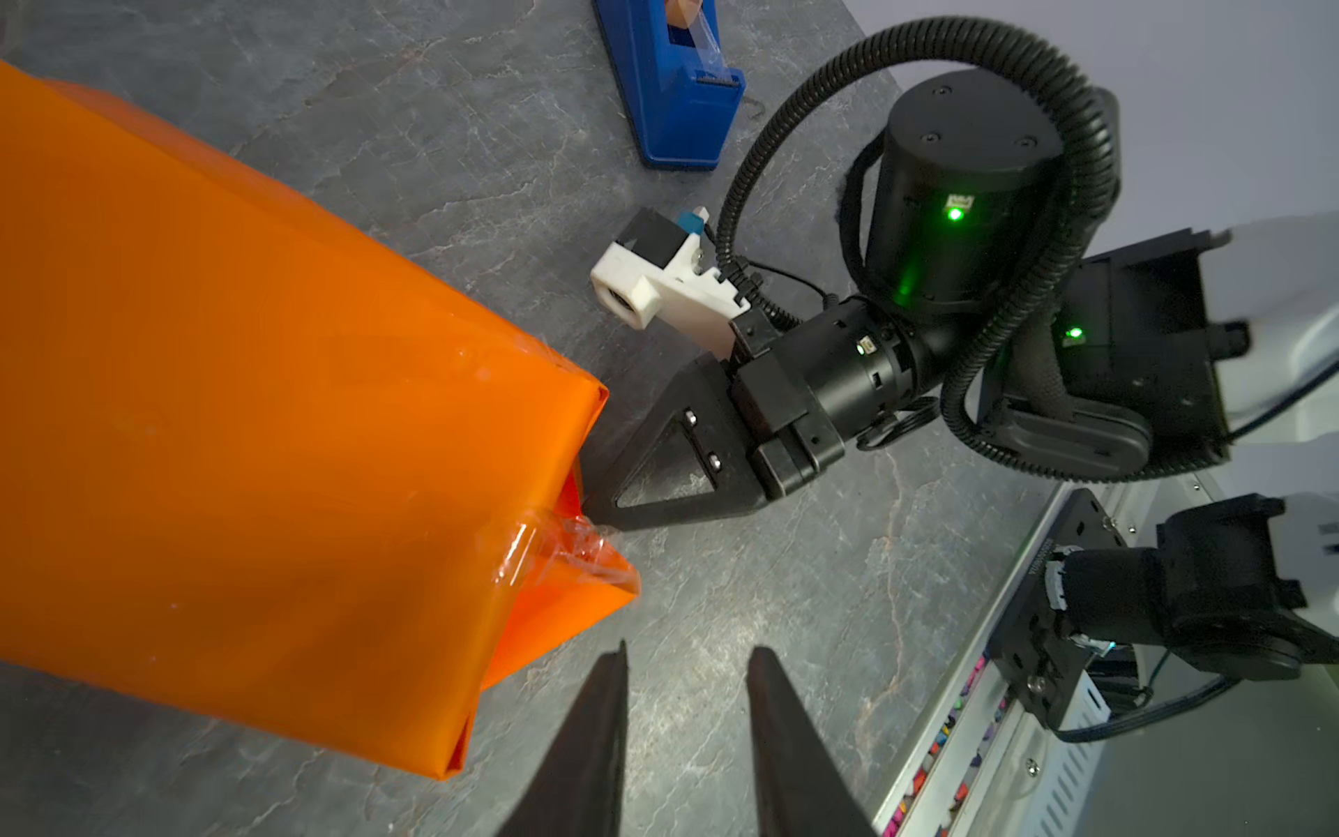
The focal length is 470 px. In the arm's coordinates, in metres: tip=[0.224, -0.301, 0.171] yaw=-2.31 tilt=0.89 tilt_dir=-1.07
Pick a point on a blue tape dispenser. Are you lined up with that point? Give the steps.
Blue tape dispenser: pixel (674, 95)
Spot straight below the gripper: (569, 645)
Error right in the image ≈ 0.041 m
Error up in the image ≈ 0.295 m
Image right, in the arm's axes = (cos(yaw), sin(yaw)) = (cos(-2.31), sin(-2.31)) = (-0.674, -0.739)
Image up, in the arm's axes = (-sin(yaw), cos(yaw)) = (0.739, -0.674)
Move = error right * image right + error up * image up = 0.041 * (-0.674, -0.739) + 0.295 * (0.739, -0.674) = (0.190, -0.229) m
Target = tip + move = (0.224, -0.301) + (0.190, -0.229) = (0.414, -0.530) m
Length of the move = sqrt(0.190^2 + (-0.229)^2) = 0.298 m
Lined up (within 0.02 m)? 0.298 >= 0.02, so no
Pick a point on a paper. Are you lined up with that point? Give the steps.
Paper: pixel (253, 434)
Spot straight below the gripper: (569, 645)
Error right in the image ≈ -0.101 m
Error up in the image ≈ 0.056 m
Image right, in the arm's axes = (cos(yaw), sin(yaw)) = (cos(-2.31), sin(-2.31)) = (-0.674, -0.739)
Image up, in the arm's axes = (-sin(yaw), cos(yaw)) = (0.739, -0.674)
Move = error right * image right + error up * image up = -0.101 * (-0.674, -0.739) + 0.056 * (0.739, -0.674) = (0.109, 0.037) m
Target = tip + move = (0.224, -0.301) + (0.109, 0.037) = (0.333, -0.264) m
Length of the move = sqrt(0.109^2 + 0.037^2) = 0.115 m
Lined up (within 0.02 m)? 0.115 >= 0.02, so no
